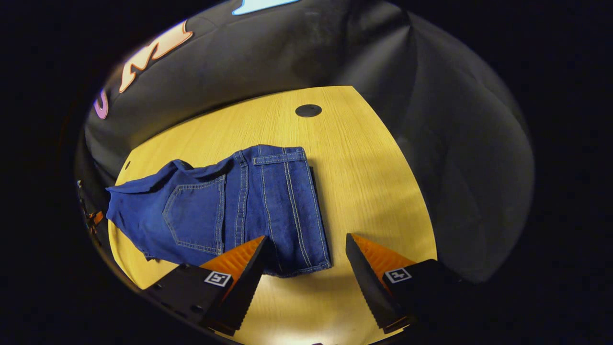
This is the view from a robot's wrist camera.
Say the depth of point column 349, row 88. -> 360 mm
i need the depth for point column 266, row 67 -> 281 mm
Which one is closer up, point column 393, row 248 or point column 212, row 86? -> Point column 393, row 248
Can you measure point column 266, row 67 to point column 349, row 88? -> 237 mm
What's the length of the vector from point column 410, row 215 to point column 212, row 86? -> 528 mm
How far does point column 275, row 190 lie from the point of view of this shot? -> 159 mm
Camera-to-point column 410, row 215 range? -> 157 mm
